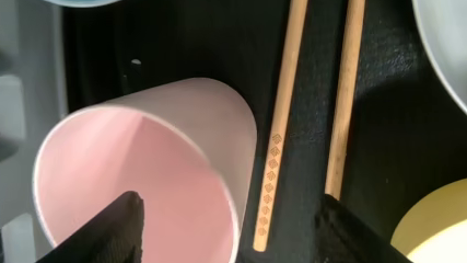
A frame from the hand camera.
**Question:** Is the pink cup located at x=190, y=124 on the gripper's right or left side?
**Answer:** The pink cup located at x=190, y=124? left.

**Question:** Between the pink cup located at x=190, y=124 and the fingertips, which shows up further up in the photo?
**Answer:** The pink cup located at x=190, y=124 is further up in the photo.

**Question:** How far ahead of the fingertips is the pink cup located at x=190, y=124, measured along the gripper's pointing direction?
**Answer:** Around 24 millimeters forward.

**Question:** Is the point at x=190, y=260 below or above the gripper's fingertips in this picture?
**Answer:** The point at x=190, y=260 appears below the gripper's fingertips in the picture.

